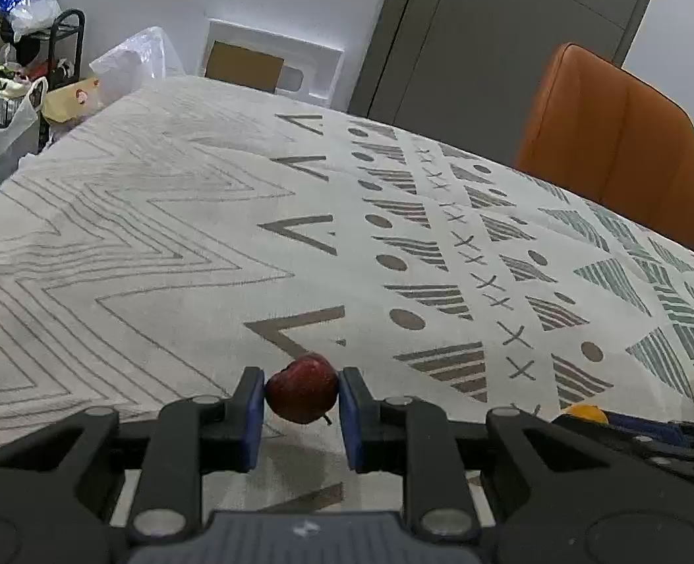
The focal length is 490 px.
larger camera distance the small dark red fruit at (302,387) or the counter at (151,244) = the counter
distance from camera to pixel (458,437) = 9.8 centimetres
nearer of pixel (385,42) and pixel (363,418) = pixel (363,418)
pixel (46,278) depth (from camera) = 18.0 centimetres
